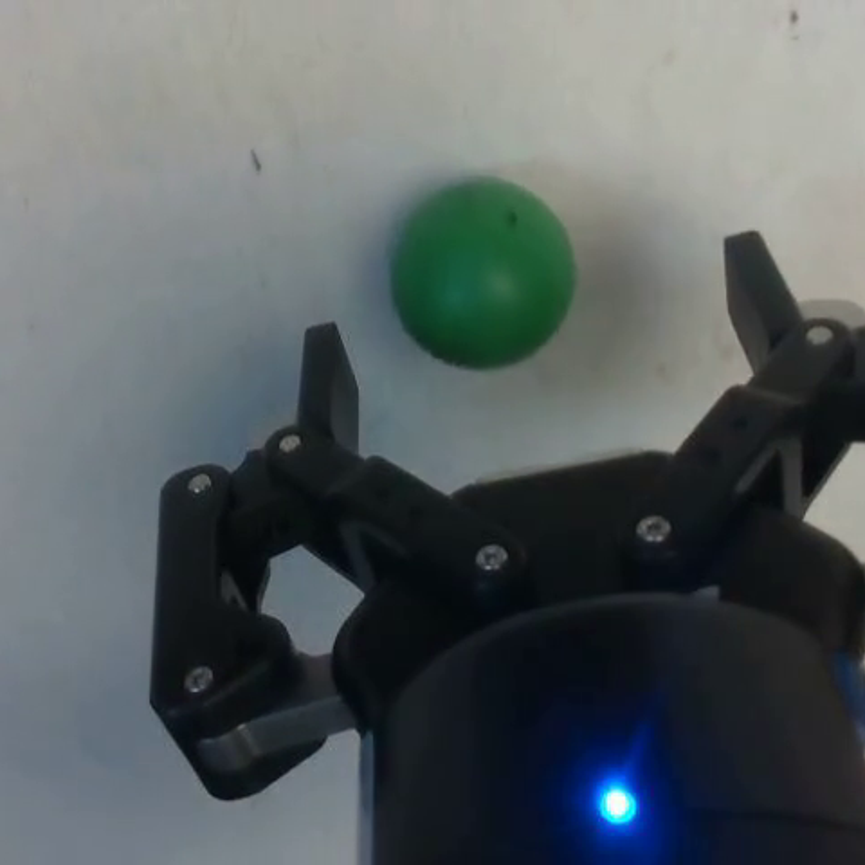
Measured side to side, is the ball at (483,271) larger than 3 centimeters?
[A] No [B] Yes
[B] Yes
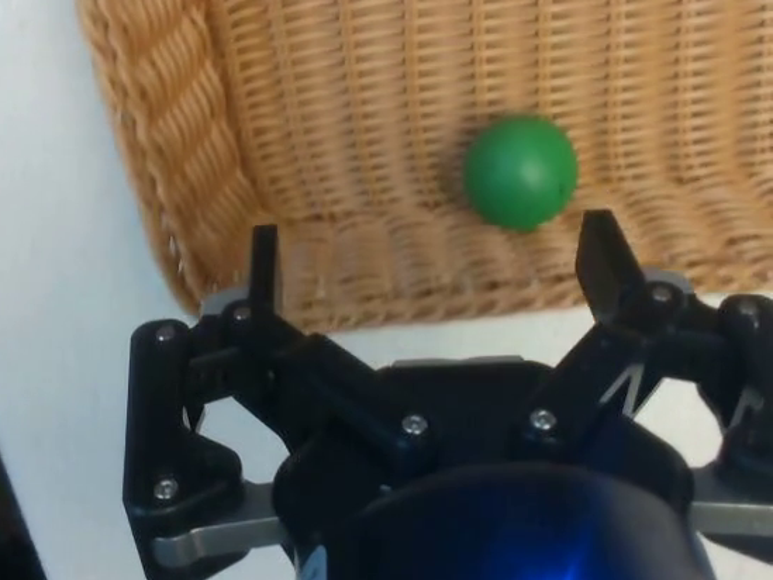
Measured side to side, is the small green ball at (518,172) larger than 3 centimeters?
[A] Yes [B] No
[A] Yes
